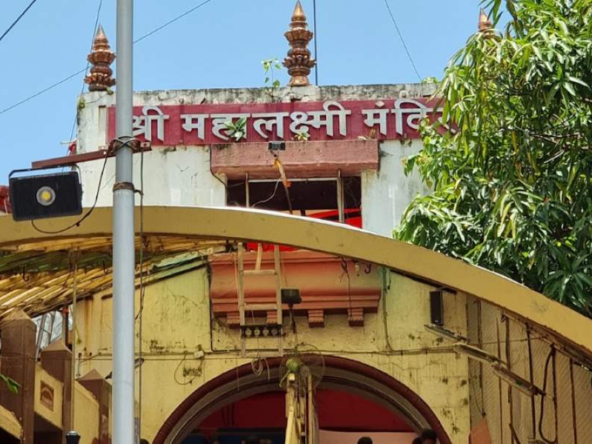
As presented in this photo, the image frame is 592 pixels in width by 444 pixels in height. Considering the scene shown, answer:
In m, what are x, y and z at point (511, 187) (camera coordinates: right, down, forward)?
(2.06, -0.33, 12.29)

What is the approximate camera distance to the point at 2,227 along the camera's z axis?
8.30 m

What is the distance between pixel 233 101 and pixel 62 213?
10357 millimetres

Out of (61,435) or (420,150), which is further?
(420,150)

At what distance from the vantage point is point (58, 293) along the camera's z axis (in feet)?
37.9

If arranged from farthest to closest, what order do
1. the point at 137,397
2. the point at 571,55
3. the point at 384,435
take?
the point at 384,435 > the point at 137,397 > the point at 571,55

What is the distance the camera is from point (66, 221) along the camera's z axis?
836 centimetres

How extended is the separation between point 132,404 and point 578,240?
5734mm

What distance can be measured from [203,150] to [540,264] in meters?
6.83

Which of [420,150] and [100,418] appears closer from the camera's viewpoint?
[100,418]

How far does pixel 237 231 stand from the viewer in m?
8.38

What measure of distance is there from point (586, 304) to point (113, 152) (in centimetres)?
532

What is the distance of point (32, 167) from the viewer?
814 centimetres

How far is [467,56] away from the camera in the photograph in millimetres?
12143

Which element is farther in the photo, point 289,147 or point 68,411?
point 289,147

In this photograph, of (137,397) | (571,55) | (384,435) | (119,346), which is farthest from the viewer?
(384,435)

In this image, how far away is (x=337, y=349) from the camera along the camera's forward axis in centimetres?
1624

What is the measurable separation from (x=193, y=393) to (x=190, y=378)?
7.9 inches

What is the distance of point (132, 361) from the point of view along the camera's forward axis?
300 inches

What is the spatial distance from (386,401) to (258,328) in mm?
2344

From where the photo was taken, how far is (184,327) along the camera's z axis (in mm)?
16273

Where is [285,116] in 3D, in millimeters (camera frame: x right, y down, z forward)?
(-143, -1453, 17781)

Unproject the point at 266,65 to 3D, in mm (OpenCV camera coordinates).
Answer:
(-422, -2228, 18342)
